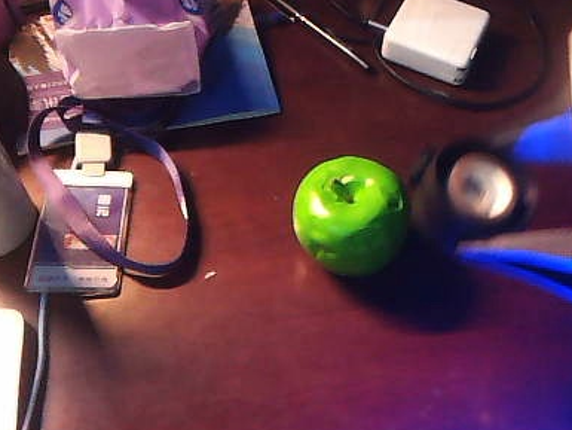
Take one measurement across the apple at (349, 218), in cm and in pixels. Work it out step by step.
Actual span: about 8.2 cm
Edges: (349, 156), (349, 276)
Span in the image = 276 - 156 = 120 px
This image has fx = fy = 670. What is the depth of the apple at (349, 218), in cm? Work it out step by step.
Distance from the camera = focal length * actual span / span in the image = 670 * 8.2 / 120 = 45.8 cm
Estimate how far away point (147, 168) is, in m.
0.531
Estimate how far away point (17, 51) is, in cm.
57.5
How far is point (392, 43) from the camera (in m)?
0.592
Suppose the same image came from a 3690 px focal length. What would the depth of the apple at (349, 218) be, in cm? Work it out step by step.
Distance from the camera = focal length * actual span / span in the image = 3690 * 8.2 / 120 = 252.1 cm
